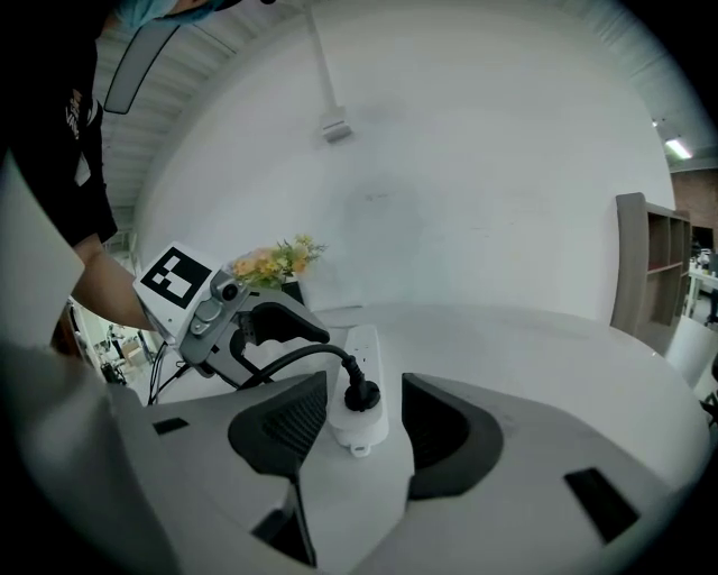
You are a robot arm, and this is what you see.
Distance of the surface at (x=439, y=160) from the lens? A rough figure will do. 39 centimetres
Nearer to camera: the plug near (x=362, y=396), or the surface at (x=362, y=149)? the plug near (x=362, y=396)
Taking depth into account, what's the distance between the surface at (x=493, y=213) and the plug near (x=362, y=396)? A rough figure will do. 53 centimetres
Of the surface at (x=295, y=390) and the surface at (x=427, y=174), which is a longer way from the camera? the surface at (x=427, y=174)
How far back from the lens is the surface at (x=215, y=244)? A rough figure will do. 68 centimetres
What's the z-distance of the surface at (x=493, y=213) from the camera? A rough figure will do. 38 centimetres
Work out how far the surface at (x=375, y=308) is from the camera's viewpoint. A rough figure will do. 53 centimetres
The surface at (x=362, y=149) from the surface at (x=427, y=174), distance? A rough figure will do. 21 centimetres
